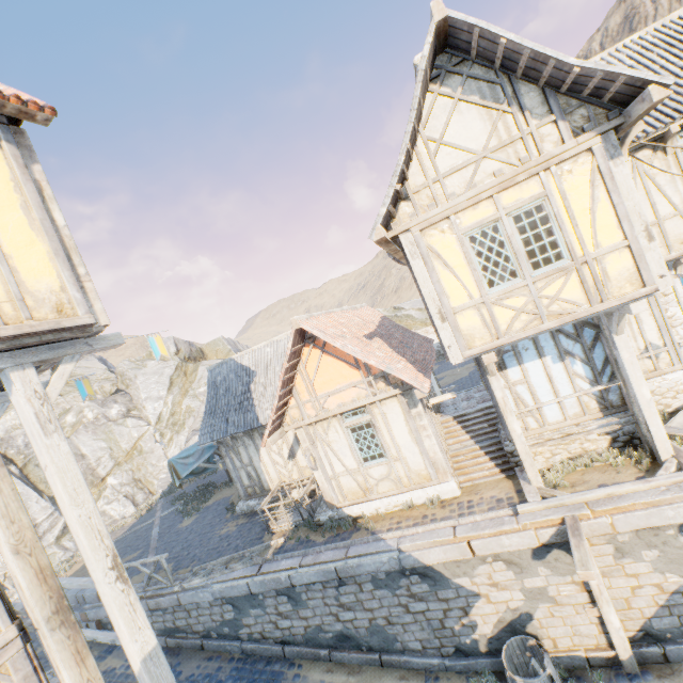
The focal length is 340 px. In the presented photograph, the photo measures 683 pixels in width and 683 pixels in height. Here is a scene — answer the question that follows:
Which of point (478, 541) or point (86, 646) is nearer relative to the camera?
point (86, 646)

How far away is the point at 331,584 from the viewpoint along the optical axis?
9.11m

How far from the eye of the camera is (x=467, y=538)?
7871 millimetres

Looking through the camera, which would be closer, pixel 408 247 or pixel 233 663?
pixel 408 247

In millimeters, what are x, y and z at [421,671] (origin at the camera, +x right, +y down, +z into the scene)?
(1995, 8289, 8570)

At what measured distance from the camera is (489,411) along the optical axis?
11.1 m

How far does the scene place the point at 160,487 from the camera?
936 inches

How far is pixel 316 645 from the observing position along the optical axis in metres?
9.54

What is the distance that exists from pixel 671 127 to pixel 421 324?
2656 cm

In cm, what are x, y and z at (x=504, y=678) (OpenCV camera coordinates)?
(375, 777, 788)

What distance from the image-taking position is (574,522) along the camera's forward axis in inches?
275

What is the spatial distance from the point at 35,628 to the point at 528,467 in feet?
30.0

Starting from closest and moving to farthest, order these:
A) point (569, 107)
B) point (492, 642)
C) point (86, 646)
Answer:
point (86, 646)
point (569, 107)
point (492, 642)

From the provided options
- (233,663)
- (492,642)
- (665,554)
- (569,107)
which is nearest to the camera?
(569,107)

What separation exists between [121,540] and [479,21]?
24028 mm

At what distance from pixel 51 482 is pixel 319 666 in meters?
9.24

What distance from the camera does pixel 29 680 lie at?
3.51m

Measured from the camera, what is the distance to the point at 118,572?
4297mm

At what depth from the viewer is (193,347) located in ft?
135

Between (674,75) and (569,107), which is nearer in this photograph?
(569,107)

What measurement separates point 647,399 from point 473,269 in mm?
4846

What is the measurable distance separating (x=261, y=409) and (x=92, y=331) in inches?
381

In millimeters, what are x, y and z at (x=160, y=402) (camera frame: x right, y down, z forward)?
(-17927, 6081, 33844)
